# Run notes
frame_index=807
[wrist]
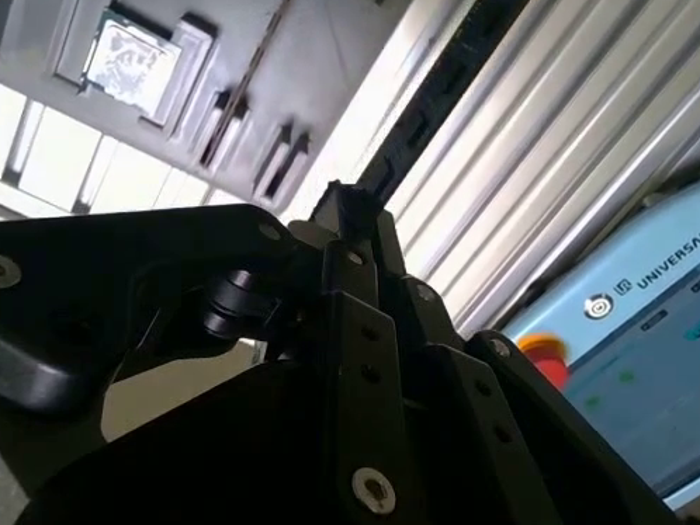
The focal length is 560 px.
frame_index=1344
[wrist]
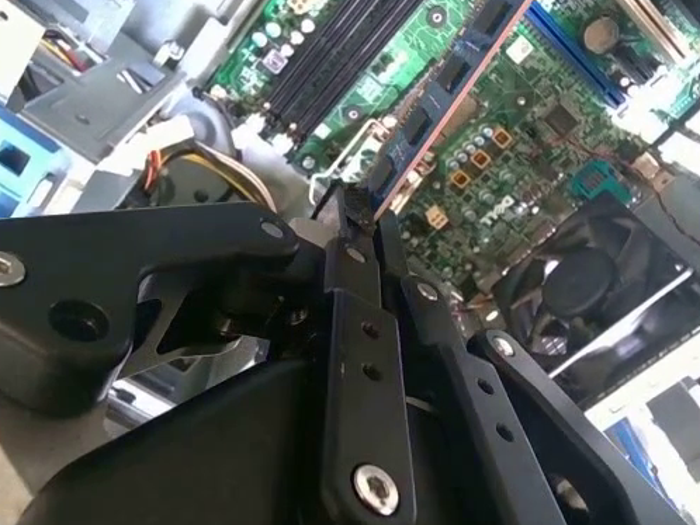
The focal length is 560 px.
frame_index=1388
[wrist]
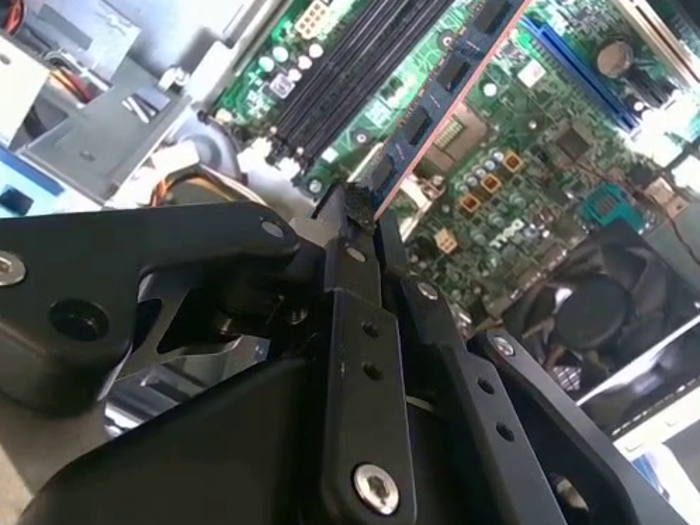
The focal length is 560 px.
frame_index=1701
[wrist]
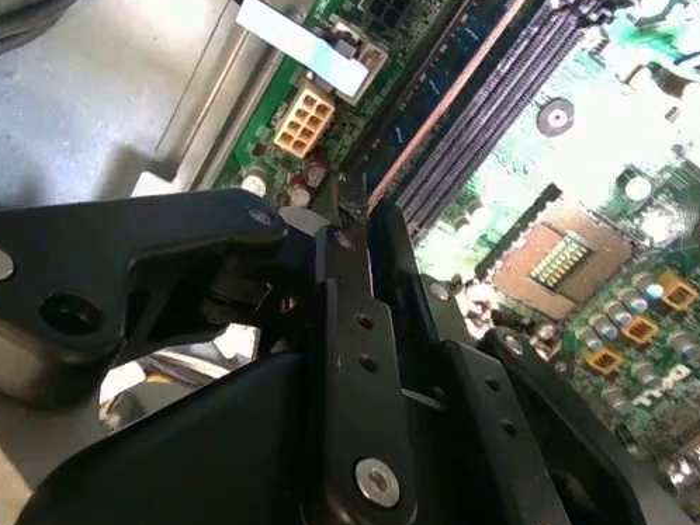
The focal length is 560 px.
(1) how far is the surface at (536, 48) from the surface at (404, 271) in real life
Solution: 77 millimetres
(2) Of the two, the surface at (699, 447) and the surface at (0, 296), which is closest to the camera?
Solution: The surface at (0, 296)
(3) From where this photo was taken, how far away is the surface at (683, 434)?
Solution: 254 millimetres
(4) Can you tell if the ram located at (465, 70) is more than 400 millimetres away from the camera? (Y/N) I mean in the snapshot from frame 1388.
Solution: N
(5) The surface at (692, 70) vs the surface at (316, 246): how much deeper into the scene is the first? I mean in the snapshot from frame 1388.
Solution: 190 millimetres
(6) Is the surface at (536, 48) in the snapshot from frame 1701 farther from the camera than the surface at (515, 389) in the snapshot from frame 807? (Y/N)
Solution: Y
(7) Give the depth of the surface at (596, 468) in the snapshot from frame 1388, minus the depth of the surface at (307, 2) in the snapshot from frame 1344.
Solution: -215 millimetres
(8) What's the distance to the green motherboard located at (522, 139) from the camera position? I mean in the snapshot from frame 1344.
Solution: 363 millimetres
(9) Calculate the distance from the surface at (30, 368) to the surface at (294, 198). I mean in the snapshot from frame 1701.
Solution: 113 millimetres
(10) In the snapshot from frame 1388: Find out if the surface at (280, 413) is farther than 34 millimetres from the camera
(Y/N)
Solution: Y
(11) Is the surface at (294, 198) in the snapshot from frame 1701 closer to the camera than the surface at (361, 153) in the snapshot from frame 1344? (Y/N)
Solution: Y
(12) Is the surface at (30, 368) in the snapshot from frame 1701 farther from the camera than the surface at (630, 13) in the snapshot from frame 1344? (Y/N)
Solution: N
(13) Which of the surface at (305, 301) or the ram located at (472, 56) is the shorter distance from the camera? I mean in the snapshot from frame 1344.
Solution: The surface at (305, 301)
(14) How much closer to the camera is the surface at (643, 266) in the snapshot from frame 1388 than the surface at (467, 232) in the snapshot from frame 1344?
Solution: 109 millimetres
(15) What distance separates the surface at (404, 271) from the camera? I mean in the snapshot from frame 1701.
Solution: 132 millimetres
